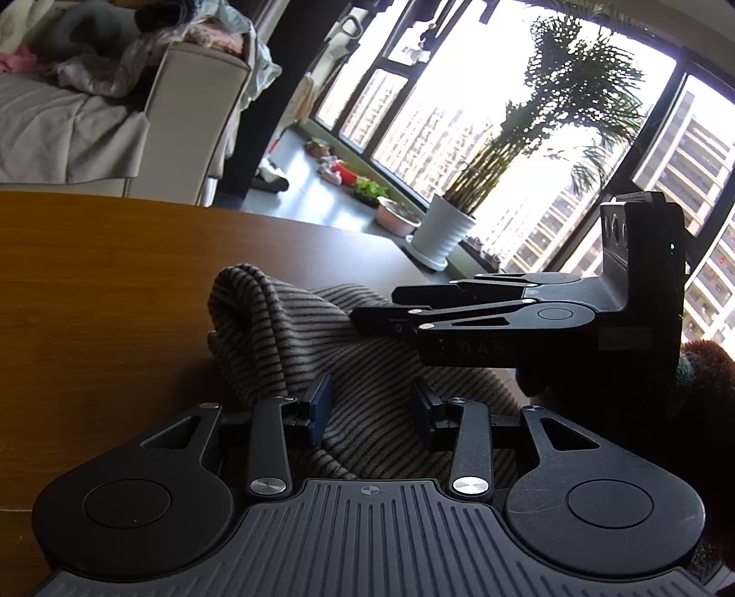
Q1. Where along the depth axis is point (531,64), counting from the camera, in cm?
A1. Its depth is about 161.9 centimetres.

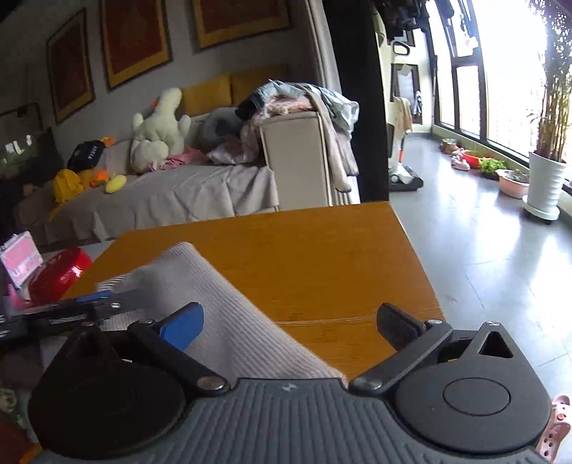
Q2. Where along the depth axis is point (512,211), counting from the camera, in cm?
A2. Its depth is about 133.7 centimetres.

